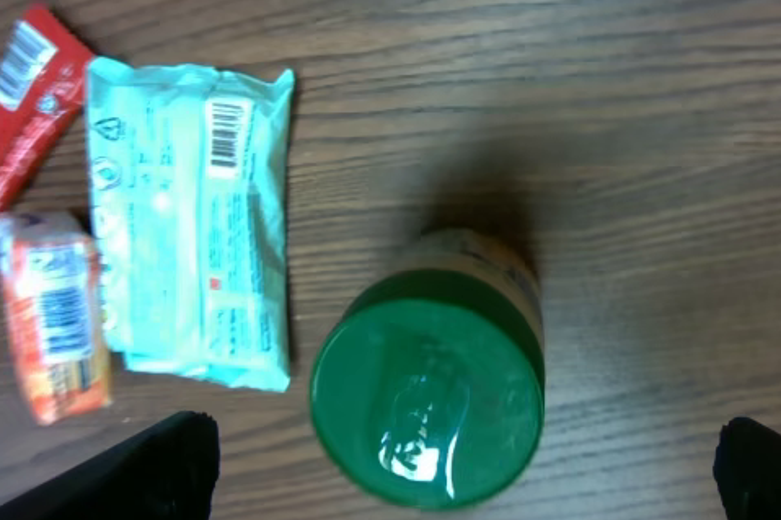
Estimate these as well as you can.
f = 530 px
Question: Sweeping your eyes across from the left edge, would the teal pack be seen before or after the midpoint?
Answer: Before.

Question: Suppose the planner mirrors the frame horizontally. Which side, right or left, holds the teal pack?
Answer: Right.

